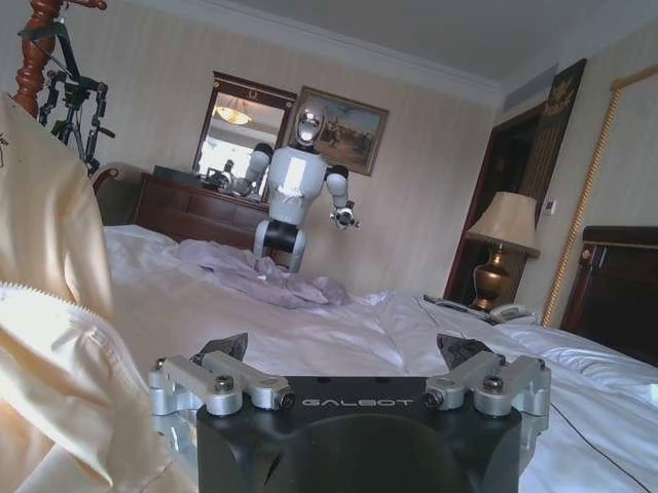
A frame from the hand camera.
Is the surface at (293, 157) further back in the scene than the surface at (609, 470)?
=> yes
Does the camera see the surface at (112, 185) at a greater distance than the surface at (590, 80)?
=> yes
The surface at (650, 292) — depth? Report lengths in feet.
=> roughly 5.0 ft
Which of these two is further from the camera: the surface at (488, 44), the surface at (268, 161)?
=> the surface at (488, 44)
